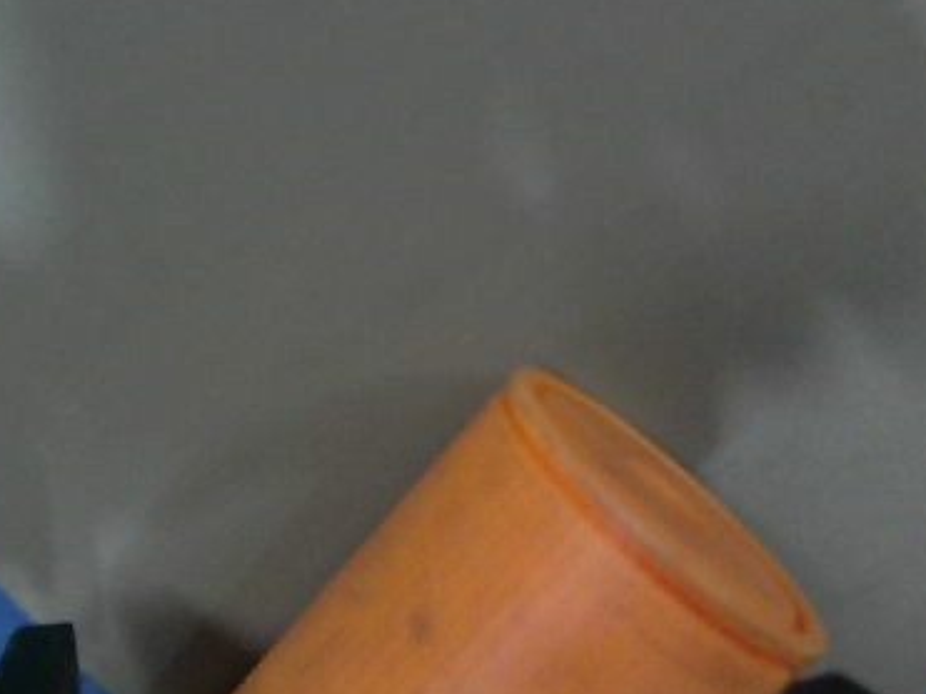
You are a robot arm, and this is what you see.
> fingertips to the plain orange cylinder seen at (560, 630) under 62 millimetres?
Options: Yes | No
Yes
